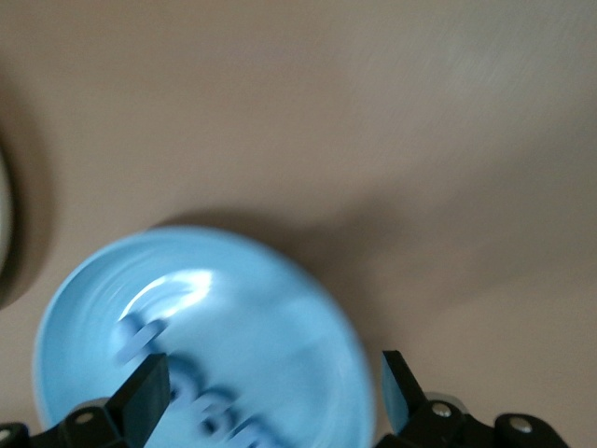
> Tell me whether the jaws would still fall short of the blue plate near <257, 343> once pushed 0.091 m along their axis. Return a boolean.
false
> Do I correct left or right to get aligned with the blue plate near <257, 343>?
left
